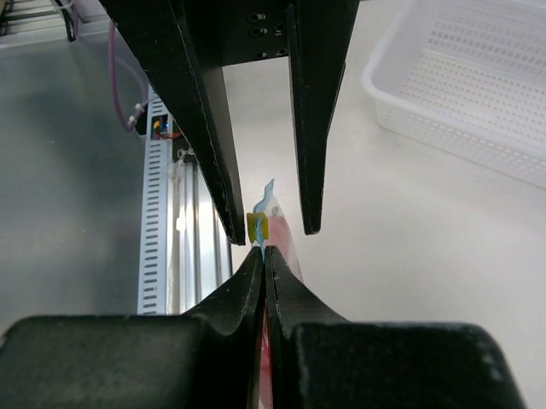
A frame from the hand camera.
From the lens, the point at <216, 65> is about 12 cm away.
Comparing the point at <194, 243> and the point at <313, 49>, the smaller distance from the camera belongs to the point at <313, 49>.
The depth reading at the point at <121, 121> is 58 cm.
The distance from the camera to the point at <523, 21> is 50 cm.
